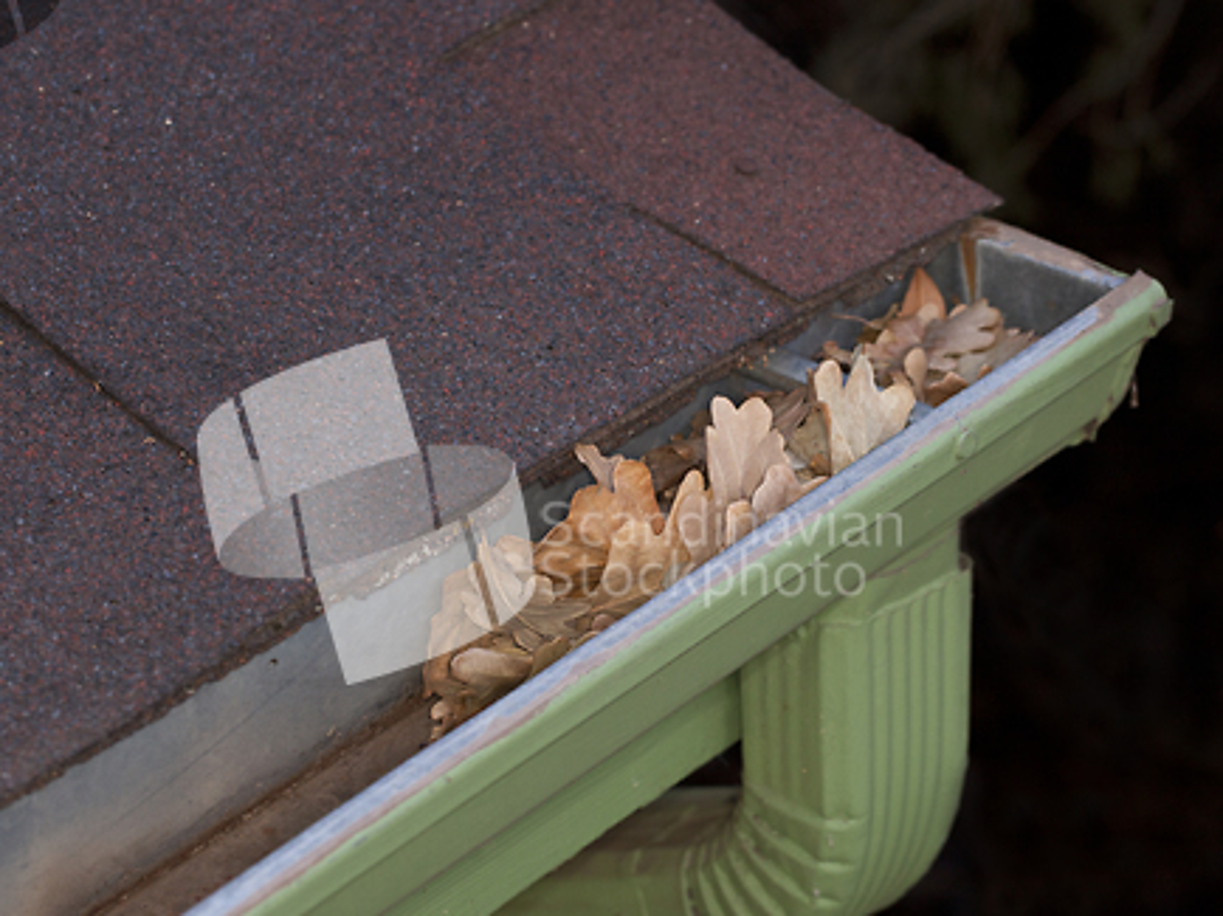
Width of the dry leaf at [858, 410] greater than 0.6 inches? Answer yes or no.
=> yes
